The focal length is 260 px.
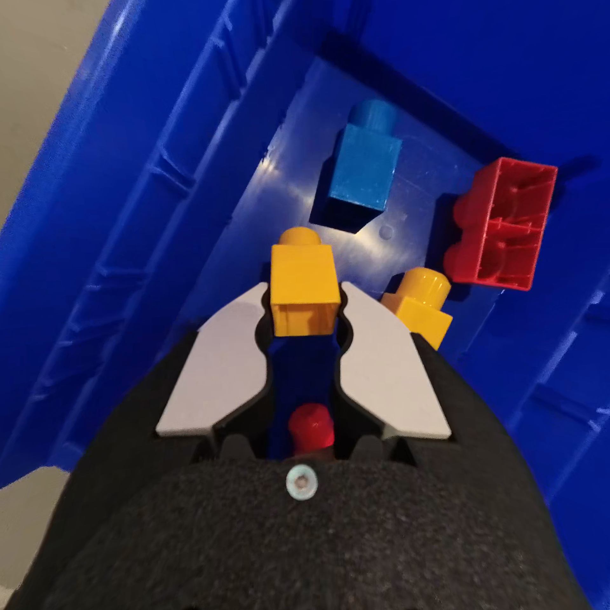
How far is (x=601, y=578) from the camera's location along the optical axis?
89 millimetres

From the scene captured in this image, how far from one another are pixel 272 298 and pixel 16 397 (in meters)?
0.10

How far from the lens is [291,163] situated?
160 mm

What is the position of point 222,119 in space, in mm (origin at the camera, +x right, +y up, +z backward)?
(-35, 79, -109)

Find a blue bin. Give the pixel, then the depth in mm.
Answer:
(138, 198), 90 mm

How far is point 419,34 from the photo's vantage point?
0.442 feet

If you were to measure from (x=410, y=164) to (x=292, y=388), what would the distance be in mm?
166

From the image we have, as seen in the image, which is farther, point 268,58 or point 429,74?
point 429,74

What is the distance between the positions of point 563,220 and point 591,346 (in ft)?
0.29

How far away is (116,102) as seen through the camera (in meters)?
0.07

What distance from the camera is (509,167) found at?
132 millimetres

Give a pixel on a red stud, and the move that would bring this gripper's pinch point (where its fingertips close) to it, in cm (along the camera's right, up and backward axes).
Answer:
(310, 429), offset (0.4, -8.3, -0.8)

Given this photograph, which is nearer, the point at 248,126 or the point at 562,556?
the point at 562,556

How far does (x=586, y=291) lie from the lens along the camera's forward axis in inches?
5.21

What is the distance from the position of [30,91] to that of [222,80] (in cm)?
14.7

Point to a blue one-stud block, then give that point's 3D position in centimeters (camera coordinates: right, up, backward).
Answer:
(364, 165), at (3.1, 7.2, -13.2)

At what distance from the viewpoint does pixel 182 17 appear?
71mm

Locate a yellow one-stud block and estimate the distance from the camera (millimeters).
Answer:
[302, 284], 119 millimeters

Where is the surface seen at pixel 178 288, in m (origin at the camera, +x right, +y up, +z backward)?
(-0.073, 0.010, -0.147)

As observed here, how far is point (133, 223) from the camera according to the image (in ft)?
0.31

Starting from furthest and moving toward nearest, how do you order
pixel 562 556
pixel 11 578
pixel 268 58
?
pixel 11 578 > pixel 268 58 > pixel 562 556

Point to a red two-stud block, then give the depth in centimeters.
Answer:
(501, 224), 13.2 centimeters
